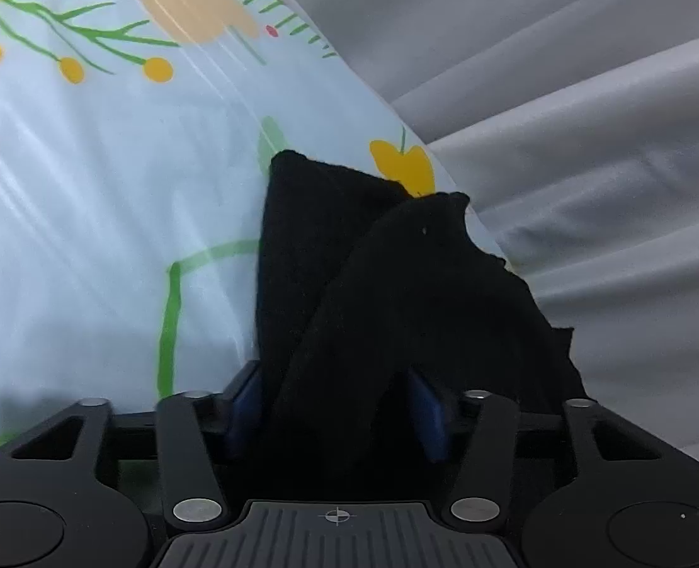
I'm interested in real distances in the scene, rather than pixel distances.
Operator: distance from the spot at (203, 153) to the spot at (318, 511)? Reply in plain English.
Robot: The distance is about 157 mm.
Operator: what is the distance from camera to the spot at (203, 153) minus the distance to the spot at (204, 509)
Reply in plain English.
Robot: The spot at (203, 153) sits 120 mm further back.
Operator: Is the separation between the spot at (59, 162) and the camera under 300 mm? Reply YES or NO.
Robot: YES
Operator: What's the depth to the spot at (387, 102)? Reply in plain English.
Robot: 336 mm from the camera.
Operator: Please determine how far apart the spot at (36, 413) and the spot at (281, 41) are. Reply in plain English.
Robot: Just about 234 mm.
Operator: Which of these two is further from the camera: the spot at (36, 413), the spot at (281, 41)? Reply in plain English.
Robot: The spot at (281, 41) is more distant.
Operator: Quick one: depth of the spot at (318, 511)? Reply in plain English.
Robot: Its depth is about 63 mm.
